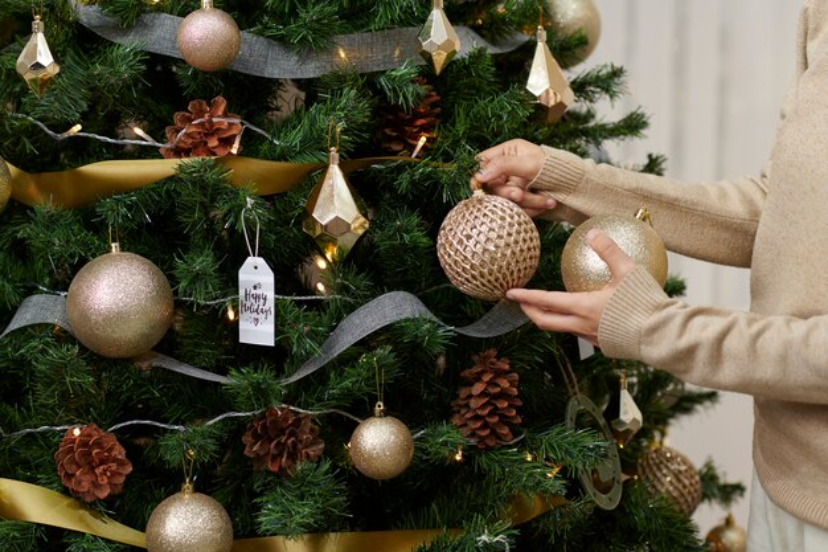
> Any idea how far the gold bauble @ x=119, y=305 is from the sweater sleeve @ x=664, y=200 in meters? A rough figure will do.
about 0.5 m
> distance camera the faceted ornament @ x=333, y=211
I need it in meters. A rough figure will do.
about 1.2 m
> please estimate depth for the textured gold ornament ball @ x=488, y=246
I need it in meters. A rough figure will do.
about 1.2 m
